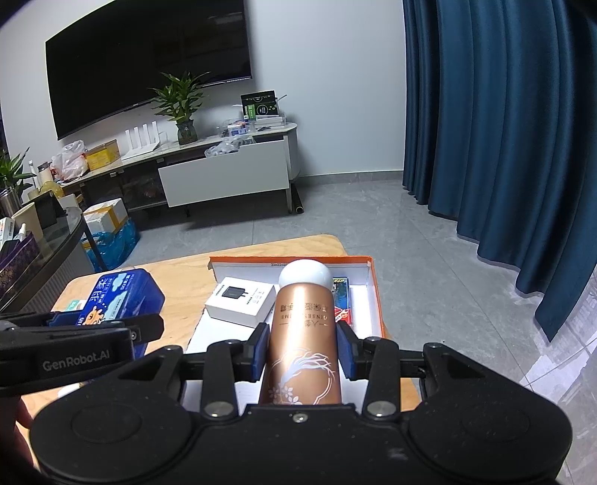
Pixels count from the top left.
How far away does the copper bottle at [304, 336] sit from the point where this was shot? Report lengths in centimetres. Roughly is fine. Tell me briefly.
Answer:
The depth is 12 cm.
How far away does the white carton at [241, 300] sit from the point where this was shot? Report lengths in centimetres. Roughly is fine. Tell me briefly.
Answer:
The depth is 34 cm.
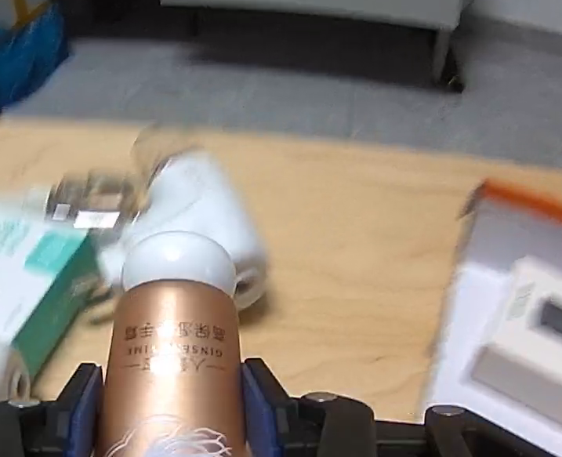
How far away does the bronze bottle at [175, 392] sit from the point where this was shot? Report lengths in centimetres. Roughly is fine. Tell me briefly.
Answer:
The depth is 12 cm.
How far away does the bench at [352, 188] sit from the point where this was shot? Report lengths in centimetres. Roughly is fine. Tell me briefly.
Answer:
The depth is 33 cm.
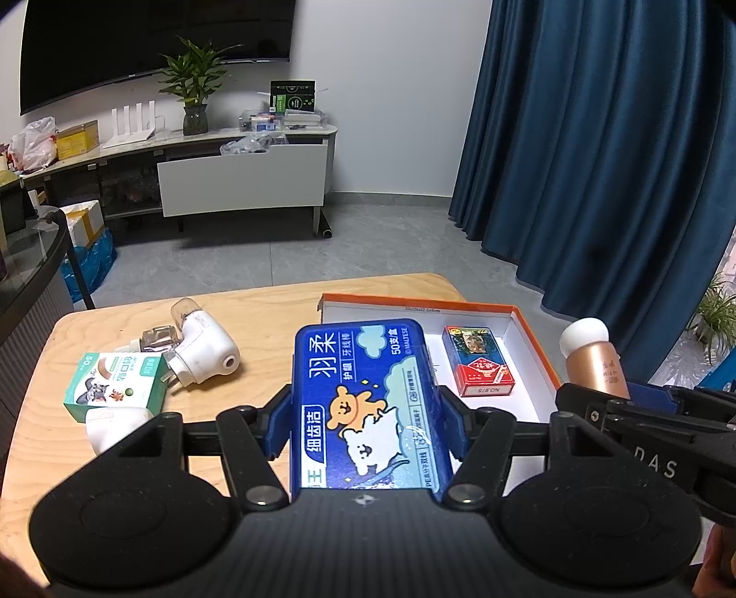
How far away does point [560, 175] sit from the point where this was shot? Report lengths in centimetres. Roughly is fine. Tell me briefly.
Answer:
The depth is 103 cm.
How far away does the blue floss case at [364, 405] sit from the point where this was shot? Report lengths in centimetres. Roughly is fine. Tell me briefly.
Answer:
The depth is 13 cm.
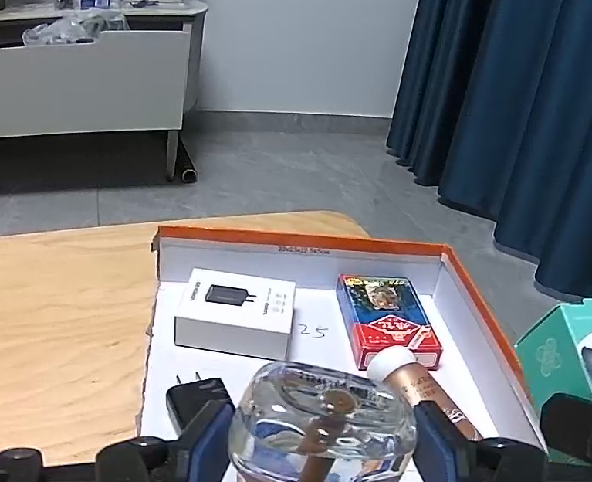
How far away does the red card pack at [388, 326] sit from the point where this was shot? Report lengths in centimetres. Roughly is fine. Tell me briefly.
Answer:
The depth is 39 cm.
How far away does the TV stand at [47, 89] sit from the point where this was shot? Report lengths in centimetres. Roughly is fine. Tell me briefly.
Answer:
The depth is 116 cm.
